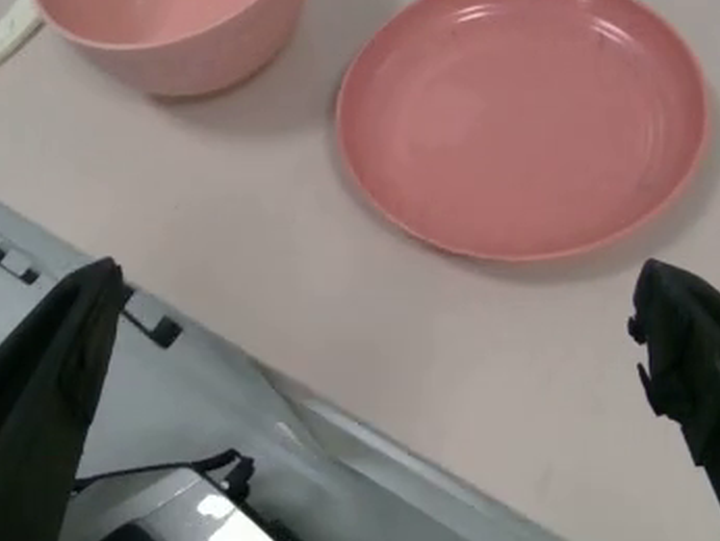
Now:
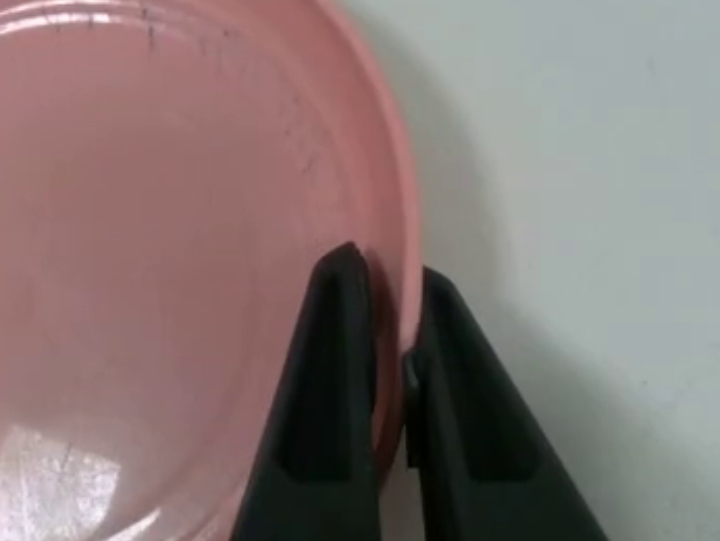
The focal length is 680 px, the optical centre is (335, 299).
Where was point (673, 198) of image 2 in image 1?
out of view
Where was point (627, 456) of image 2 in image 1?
[719, 238]
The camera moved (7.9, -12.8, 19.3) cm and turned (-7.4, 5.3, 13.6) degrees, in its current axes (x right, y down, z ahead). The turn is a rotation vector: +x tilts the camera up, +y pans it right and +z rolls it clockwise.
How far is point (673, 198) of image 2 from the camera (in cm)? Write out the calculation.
In image 1: out of view, so can't triangulate
Depth by eye ≈ 12.2 cm
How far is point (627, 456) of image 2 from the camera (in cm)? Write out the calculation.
In image 1: (719, 238)
Lens distortion: small
Corrected for the turn = (719, 238) rotated by (7.4, -5.3, -13.6) degrees = (615, 73)
Shift in y = 73 − 456 = -383 px
Pixels from centre = 73 − 299 = -226 px
Depth = (focal length × move down − pixels from centre × move ahead) ÷ shift = (680 × (-12.8) − (-226) × 19.3) ÷ (-383) = (-8704 − (-4361.8)) ÷ (-383) = -4342.2 ÷ (-383) = 11.3 cm
